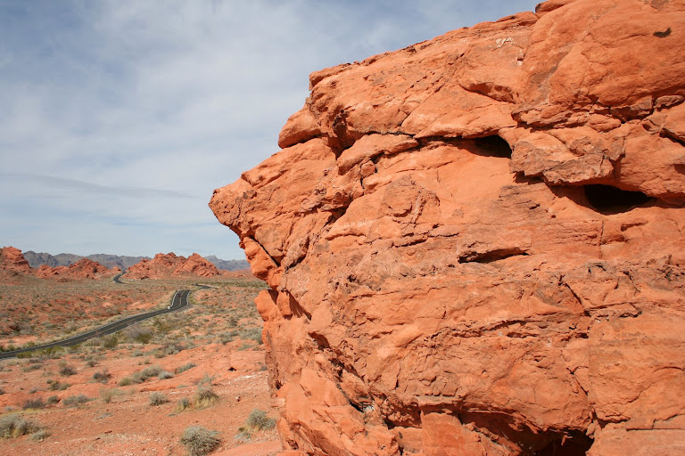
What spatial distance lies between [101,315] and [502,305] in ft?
171

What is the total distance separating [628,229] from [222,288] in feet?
231

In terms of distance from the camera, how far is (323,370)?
659 centimetres

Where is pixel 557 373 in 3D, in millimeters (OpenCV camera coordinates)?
(2224, 1506, 4305)

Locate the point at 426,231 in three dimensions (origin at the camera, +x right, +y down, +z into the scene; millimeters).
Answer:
(1136, 42, 5621)

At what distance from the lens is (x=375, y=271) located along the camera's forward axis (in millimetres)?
5637

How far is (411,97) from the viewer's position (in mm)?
6711

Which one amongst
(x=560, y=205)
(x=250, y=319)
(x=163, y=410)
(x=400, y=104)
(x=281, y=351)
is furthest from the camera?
(x=250, y=319)

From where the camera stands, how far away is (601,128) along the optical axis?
15.6ft

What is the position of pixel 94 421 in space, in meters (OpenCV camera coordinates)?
(-7.76, 6.08, 13.08)

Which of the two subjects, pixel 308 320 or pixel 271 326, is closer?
pixel 308 320

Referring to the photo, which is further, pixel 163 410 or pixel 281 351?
pixel 163 410

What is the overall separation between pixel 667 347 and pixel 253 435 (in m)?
10.1

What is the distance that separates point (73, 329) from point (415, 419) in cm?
4165

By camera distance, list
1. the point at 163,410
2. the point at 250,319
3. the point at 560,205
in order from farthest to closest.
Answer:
the point at 250,319 → the point at 163,410 → the point at 560,205

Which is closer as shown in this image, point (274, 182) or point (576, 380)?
point (576, 380)

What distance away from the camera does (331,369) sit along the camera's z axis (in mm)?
6328

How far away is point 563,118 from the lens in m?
4.99

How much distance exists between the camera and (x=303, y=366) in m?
7.21

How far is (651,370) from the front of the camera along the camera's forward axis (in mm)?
3779

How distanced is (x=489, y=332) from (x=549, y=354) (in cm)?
63

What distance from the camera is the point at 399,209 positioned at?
5.98 m

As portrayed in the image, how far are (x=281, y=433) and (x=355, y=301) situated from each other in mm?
3546
